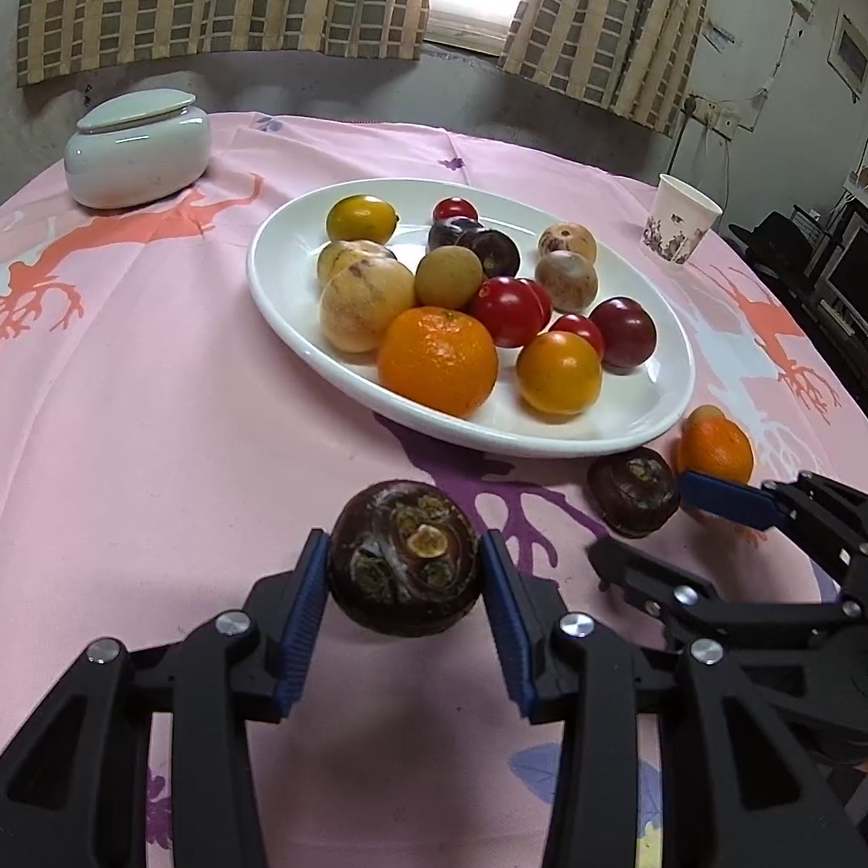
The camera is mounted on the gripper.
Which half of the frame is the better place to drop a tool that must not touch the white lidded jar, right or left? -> Right.
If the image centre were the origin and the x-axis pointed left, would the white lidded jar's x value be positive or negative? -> Positive.
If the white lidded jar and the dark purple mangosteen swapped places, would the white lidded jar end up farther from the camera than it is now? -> No.
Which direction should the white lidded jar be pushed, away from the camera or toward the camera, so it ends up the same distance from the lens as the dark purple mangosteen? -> Toward the camera.
